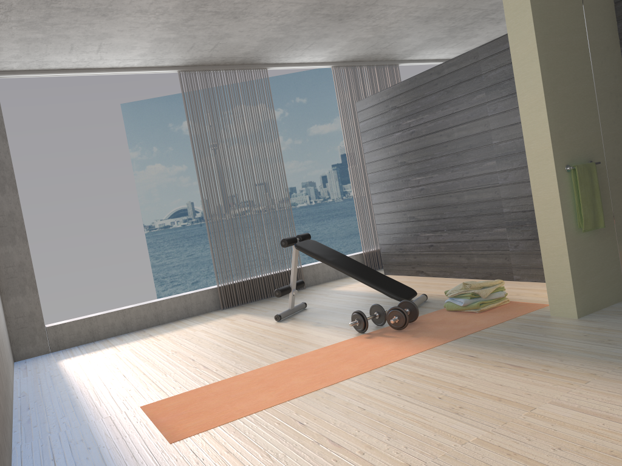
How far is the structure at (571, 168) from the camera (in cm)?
346.5
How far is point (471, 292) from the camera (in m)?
4.193
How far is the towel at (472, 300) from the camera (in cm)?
421.8
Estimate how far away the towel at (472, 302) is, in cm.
419.6
